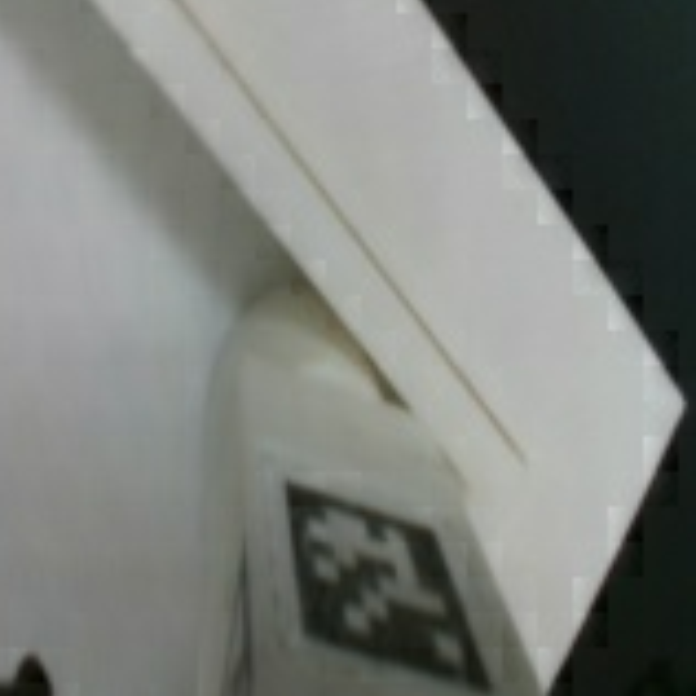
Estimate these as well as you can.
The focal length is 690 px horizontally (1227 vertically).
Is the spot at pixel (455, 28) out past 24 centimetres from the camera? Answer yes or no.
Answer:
No.
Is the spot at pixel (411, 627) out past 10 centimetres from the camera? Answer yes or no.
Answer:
No.
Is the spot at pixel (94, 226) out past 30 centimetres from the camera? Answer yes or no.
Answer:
No.
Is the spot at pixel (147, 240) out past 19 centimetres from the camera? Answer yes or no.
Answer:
No.
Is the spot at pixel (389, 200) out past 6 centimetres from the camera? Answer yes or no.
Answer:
Yes.
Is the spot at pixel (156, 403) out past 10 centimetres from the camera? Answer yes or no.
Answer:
Yes.
